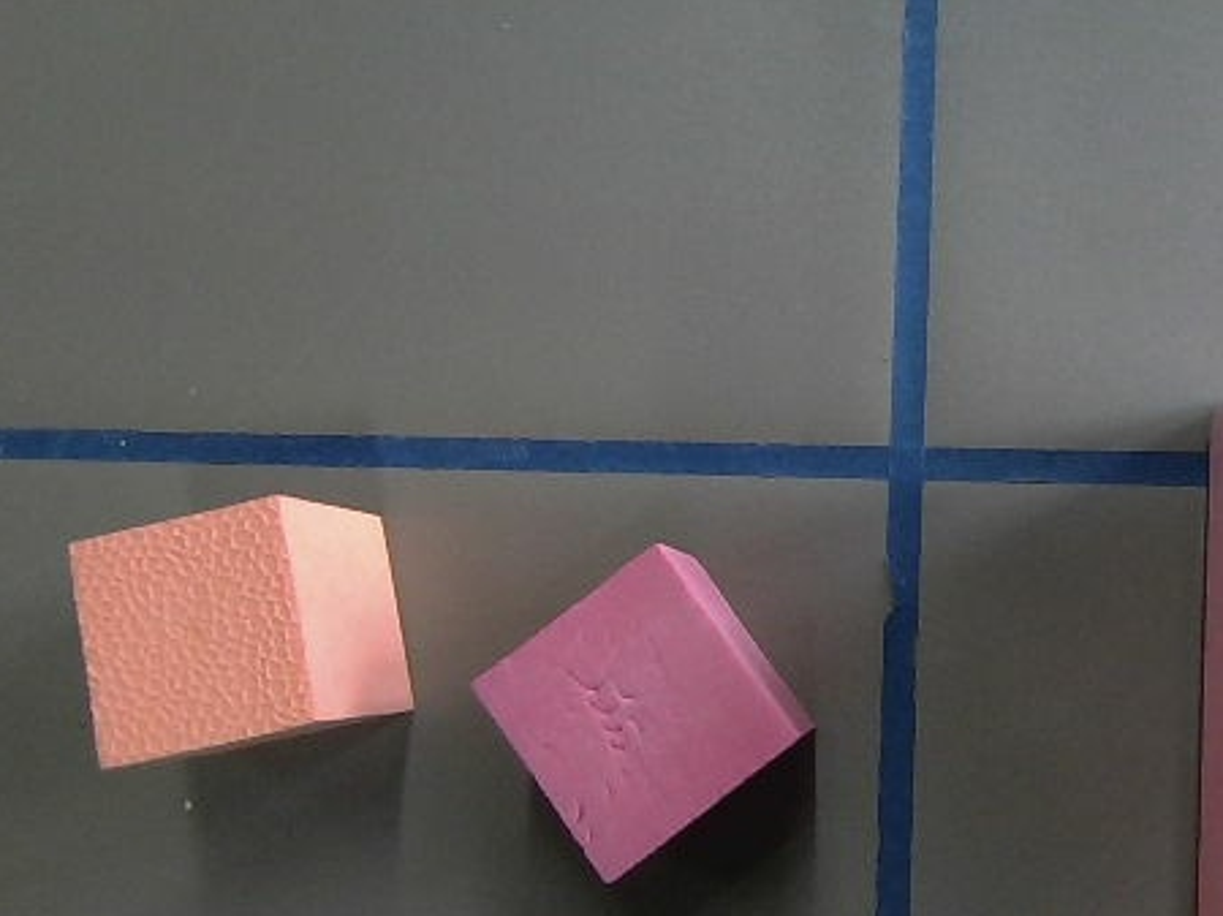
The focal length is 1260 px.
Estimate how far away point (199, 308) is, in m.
0.396
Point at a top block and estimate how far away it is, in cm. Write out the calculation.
Location: (237, 626)
Endpoints: (214, 511), (259, 737)
Apparent span = √((259 - 214)² + (737 - 511)²) = 230 px
True span ≈ 6.0 cm
Distance = focal length · true span / apparent span = 1260 · 6.0 / 230 = 32.9 cm
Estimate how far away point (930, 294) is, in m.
0.375
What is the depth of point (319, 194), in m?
0.395
